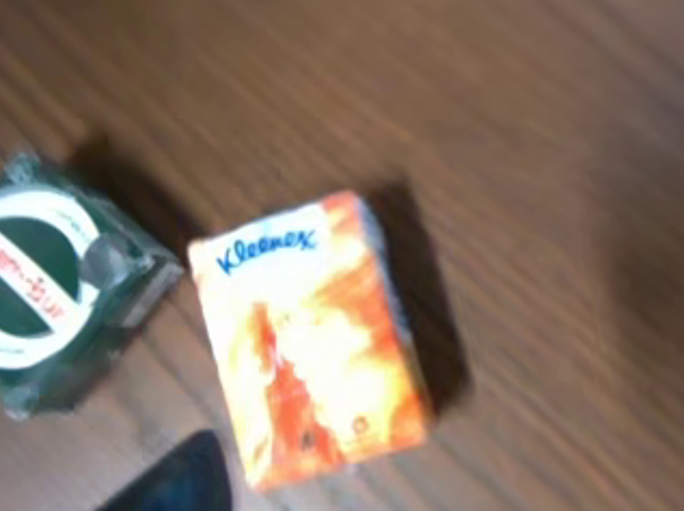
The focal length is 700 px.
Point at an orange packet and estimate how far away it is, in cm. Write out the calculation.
Position in the image: (303, 309)
Edges: (274, 216), (343, 465)
Size in the image = √((343 - 274)² + (465 - 216)²) = 258 px
True size ≈ 7.2 cm
Depth = focal length · true size / size in the image = 700 · 7.2 / 258 = 19.5 cm
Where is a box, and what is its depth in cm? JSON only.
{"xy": [37, 287], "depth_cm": 21.2}
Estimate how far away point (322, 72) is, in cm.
24.1
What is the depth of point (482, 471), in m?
0.209
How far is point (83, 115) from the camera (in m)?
0.249
